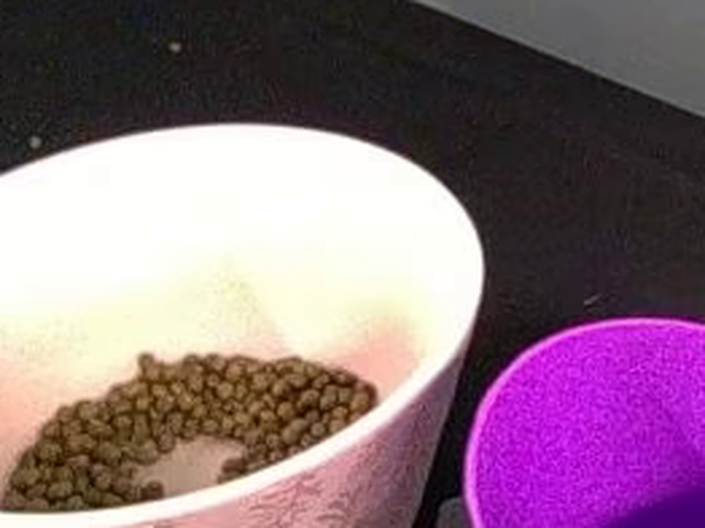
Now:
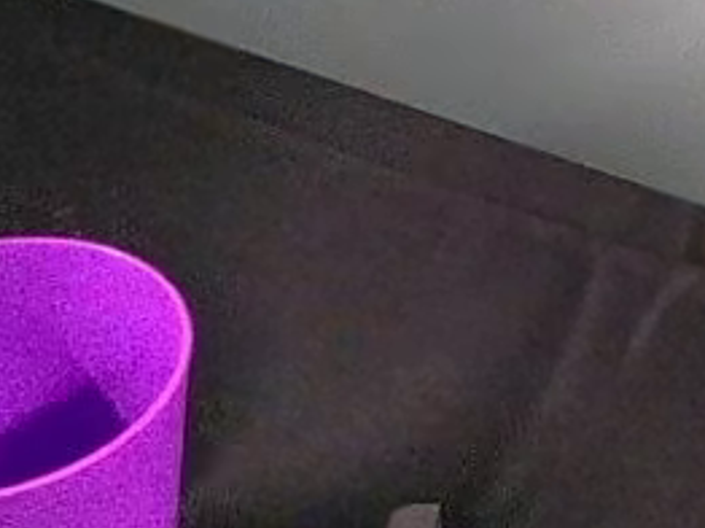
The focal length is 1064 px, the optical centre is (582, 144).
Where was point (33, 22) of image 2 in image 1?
[548, 97]
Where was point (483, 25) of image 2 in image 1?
out of view
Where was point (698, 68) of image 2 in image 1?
out of view
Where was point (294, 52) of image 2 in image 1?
out of view
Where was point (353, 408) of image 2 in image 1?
out of view
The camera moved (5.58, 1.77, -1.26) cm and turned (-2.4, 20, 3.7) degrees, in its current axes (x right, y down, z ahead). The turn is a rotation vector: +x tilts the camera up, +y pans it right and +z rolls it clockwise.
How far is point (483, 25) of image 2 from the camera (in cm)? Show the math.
Match in image 1: out of view, so can't triangulate
Estimated depth ~ 76.1 cm
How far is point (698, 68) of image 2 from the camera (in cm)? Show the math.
Match in image 1: out of view, so can't triangulate
Estimated depth ~ 71.5 cm
